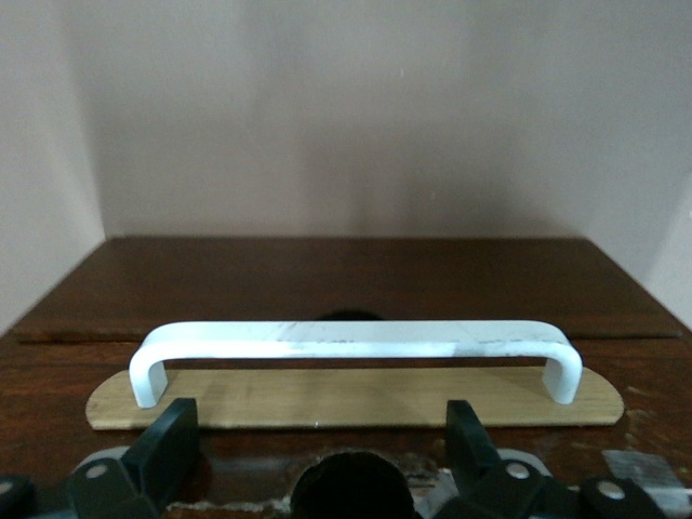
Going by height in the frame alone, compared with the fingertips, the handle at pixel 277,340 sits higher.
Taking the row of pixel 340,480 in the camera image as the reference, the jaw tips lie above it.
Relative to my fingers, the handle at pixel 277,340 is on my left.
